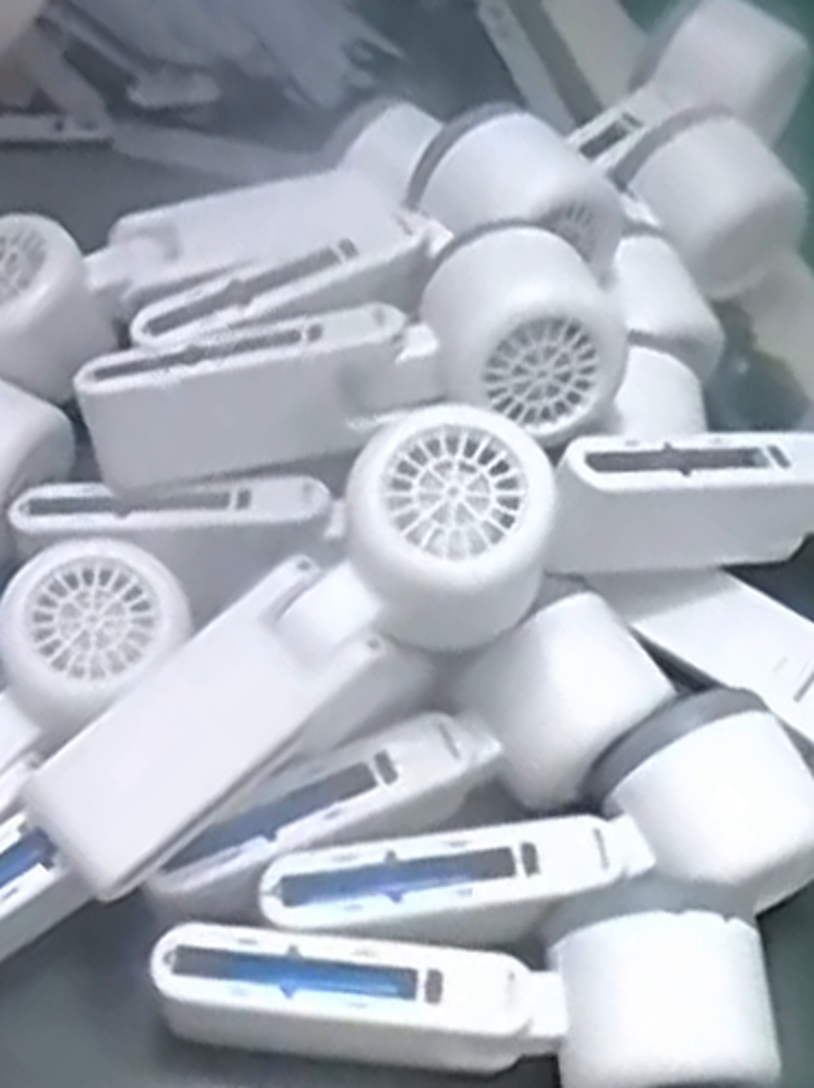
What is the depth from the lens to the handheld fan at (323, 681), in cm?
42.3
